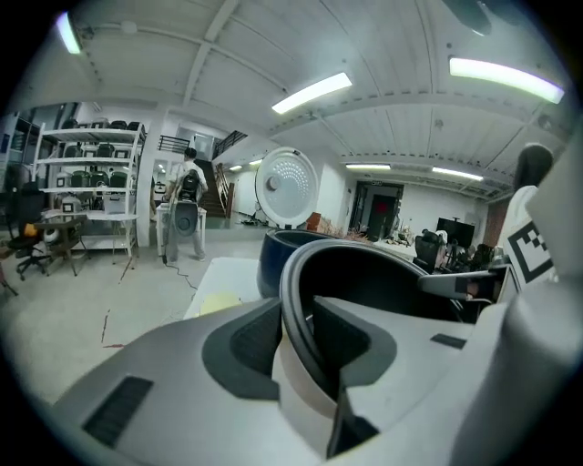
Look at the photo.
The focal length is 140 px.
Depth to the spot at (300, 116), please. [feet] Number only.
7.4
Which object has the greater depth, the spot at (223, 314) or the spot at (406, 295)?
spot at (406, 295)
Figure out the depth difference between the spot at (328, 190) and the closer spot at (338, 145)
[feet] Number only.
2.2
